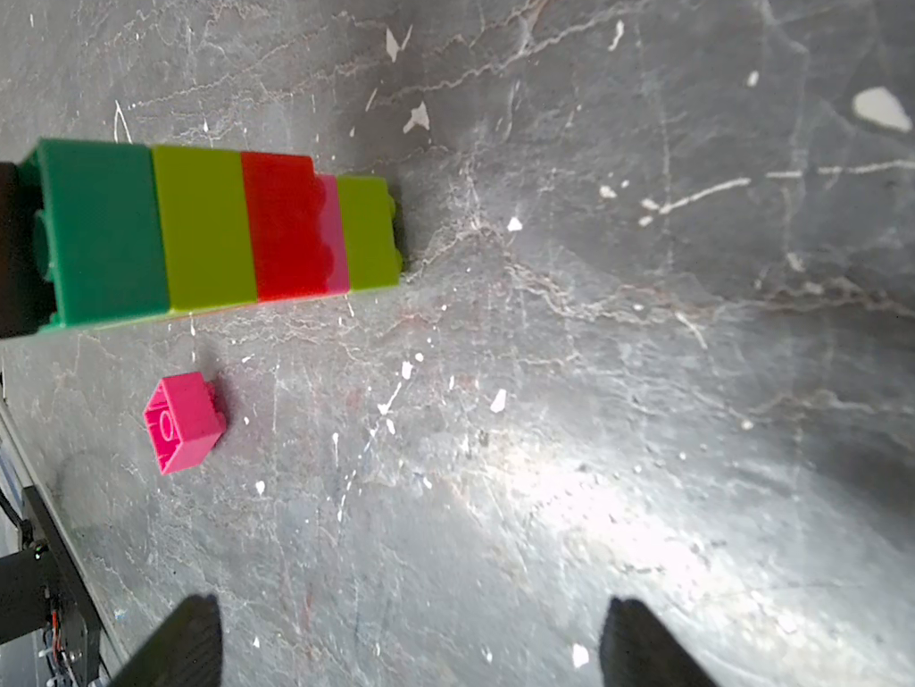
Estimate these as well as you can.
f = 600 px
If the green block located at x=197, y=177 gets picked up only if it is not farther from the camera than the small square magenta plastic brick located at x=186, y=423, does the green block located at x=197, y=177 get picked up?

Yes

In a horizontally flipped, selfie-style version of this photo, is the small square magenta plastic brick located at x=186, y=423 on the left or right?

Right

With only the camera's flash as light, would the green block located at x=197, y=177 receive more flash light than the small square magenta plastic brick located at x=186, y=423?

Yes

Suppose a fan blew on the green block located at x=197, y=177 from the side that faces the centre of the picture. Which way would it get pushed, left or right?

Left

